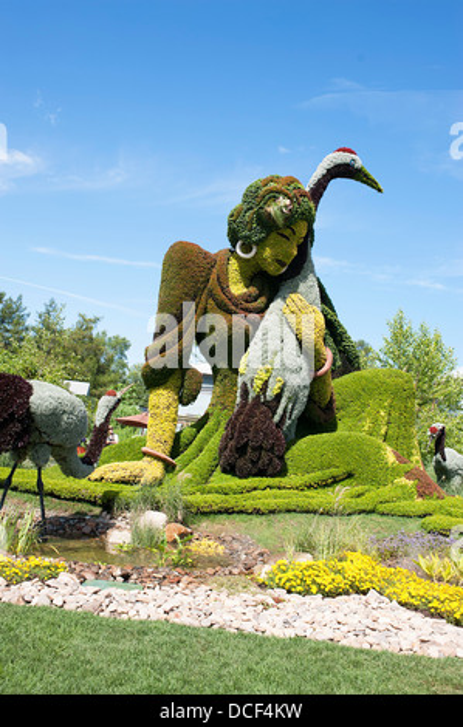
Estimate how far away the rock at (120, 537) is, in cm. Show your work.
Edges: (105, 537), (131, 537)
Physical size ≈ 36.2 cm
Apparent size = 131 - 105 = 26 px
Focal length ≈ 570 px
Distance = focal length * physical size / apparent size = 570 * 36.2 / 26 = 793.6 cm
